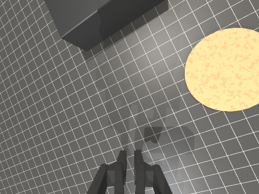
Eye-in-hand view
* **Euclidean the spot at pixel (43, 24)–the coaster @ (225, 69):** 25.6 cm
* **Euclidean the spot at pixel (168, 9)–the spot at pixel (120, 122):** 14.9 cm
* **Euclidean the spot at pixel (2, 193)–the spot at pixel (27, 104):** 18.9 cm
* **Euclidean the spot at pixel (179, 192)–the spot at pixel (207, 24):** 20.0 cm
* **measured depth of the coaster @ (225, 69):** 13.0 cm
